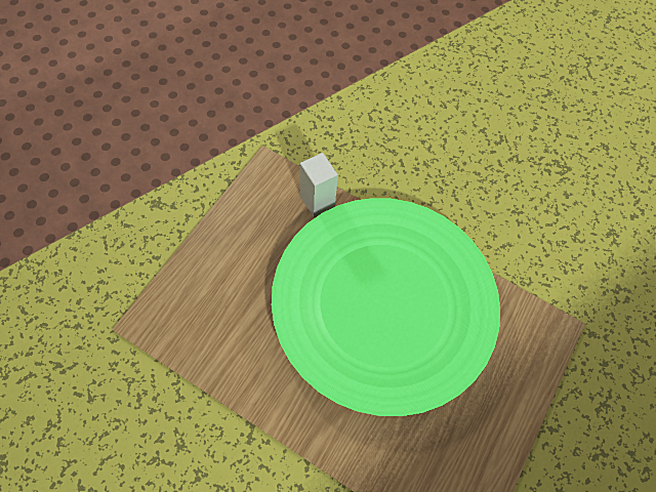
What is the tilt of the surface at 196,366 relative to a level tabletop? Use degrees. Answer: 0°
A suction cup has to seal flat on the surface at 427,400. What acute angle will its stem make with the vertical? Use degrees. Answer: 18°
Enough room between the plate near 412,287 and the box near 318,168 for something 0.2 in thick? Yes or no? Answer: Yes
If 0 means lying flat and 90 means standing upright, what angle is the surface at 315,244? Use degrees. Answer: 18°
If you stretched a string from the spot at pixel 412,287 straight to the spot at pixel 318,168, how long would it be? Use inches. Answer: 6.0 in
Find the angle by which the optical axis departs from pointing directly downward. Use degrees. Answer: 25°
